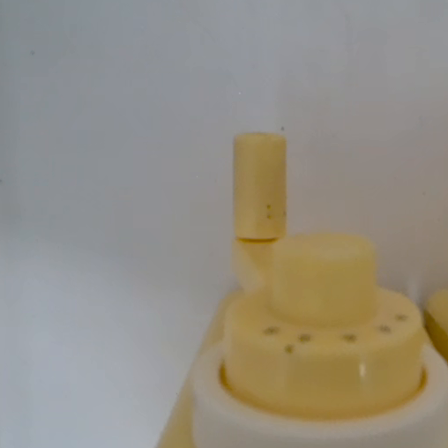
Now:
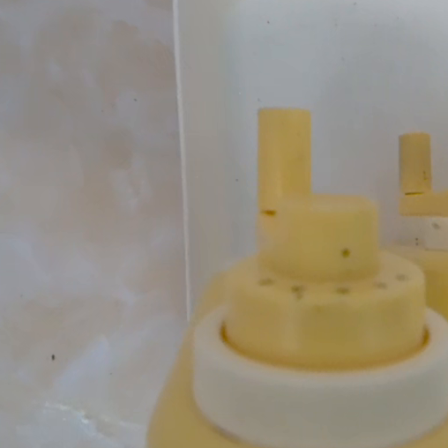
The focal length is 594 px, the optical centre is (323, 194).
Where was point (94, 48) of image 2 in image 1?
out of view
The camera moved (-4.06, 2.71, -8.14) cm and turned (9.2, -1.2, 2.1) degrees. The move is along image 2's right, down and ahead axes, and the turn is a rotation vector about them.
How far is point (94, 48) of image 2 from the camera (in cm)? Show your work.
In image 1: out of view, so can't triangulate
Estimated depth ≈ 22.1 cm
